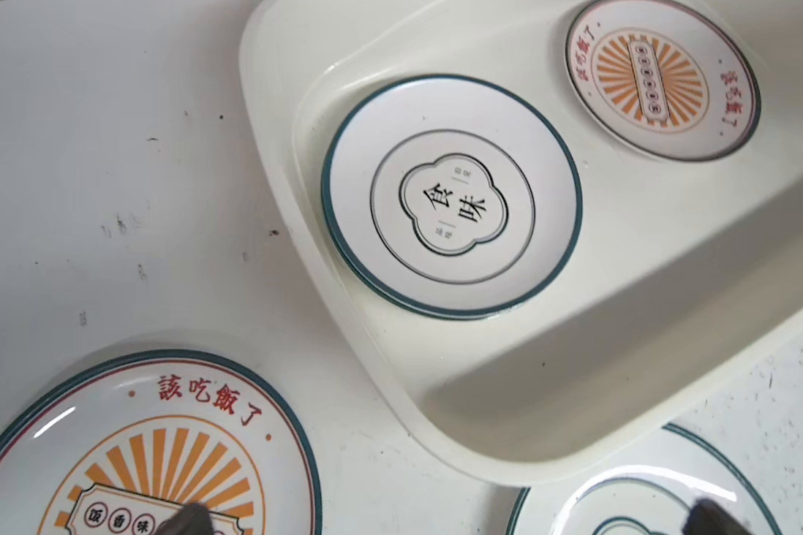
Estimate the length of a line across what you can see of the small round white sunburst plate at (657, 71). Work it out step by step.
Actual span ≈ 18.0 cm
Edge pixels: (575, 21), (750, 134)
Span in pixels = sqrt((750 - 575)^2 + (134 - 21)^2) = 208 px
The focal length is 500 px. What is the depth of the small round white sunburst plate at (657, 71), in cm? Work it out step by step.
Distance = focal length * actual span / span in pixels = 500 * 18.0 / 208 = 43.3 cm
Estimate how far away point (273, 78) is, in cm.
34.2
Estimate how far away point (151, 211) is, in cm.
33.5
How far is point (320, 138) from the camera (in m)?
0.370
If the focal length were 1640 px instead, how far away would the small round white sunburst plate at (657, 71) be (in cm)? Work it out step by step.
Distance = focal length * actual span / span in pixels = 1640 * 18.0 / 208 = 141.9 cm
